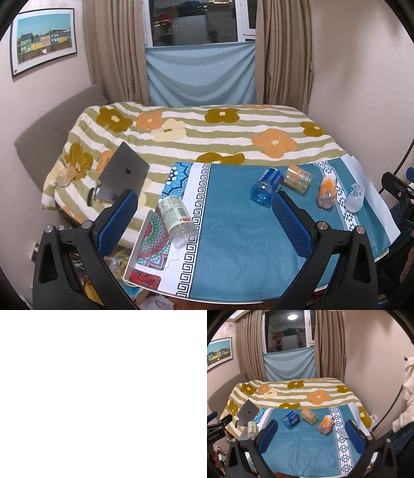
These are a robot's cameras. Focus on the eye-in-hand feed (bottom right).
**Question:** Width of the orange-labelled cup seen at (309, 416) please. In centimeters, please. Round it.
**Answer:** 6 centimeters

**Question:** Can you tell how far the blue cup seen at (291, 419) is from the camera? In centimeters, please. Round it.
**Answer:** 38 centimeters

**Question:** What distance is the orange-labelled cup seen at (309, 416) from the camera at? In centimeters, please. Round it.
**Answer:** 40 centimeters

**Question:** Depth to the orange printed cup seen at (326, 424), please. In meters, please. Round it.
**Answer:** 0.34 meters

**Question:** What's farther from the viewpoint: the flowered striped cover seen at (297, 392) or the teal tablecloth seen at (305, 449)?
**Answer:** the flowered striped cover

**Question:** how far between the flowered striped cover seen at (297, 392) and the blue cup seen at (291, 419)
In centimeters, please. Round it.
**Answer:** 67 centimeters

